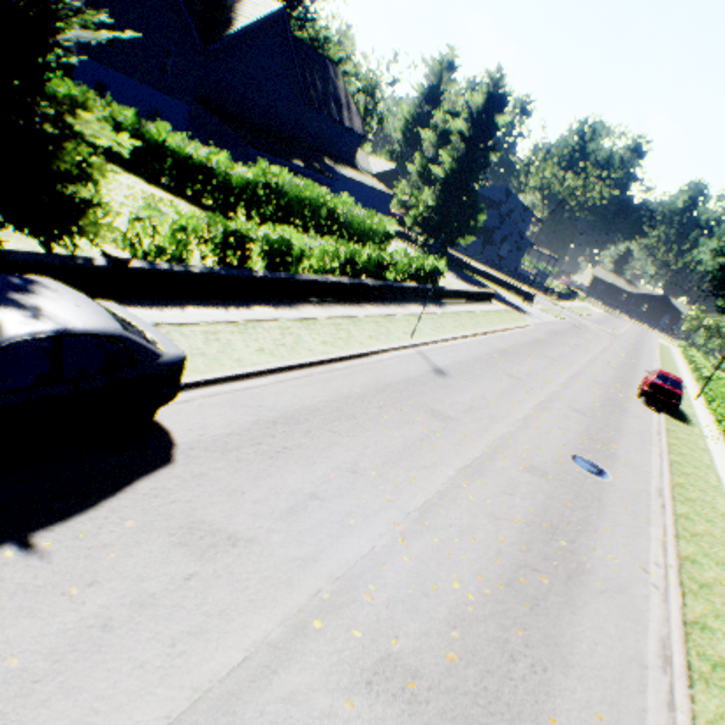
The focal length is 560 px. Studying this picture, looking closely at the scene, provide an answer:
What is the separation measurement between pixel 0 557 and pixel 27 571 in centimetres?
29

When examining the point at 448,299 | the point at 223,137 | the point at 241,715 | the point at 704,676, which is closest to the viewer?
the point at 241,715

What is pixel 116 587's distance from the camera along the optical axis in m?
5.40

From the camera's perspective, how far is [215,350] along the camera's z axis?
461 inches

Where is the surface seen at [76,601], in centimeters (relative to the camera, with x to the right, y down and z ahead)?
(-260, 220, 510)

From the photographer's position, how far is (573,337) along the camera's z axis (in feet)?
130

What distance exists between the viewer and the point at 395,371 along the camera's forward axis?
15585 mm

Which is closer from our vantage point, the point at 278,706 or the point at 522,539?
the point at 278,706

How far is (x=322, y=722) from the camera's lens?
473 centimetres

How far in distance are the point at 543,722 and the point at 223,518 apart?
440 centimetres

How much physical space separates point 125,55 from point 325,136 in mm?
15712

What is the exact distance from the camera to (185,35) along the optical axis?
122ft

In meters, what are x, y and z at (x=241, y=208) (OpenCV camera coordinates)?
(-5.63, -7.12, 28.24)

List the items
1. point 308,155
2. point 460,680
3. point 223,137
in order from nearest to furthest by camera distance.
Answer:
point 460,680
point 223,137
point 308,155

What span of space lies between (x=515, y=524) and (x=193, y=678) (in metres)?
6.52

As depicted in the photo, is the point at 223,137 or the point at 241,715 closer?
the point at 241,715

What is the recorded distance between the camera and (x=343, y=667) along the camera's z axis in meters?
5.38

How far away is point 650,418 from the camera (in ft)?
78.1

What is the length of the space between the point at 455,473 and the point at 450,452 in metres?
0.93

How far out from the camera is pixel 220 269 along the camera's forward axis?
14.8 m

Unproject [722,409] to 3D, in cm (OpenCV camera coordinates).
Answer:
(2015, 268, 2991)

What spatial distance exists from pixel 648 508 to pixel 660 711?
24.9ft

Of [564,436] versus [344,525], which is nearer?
[344,525]
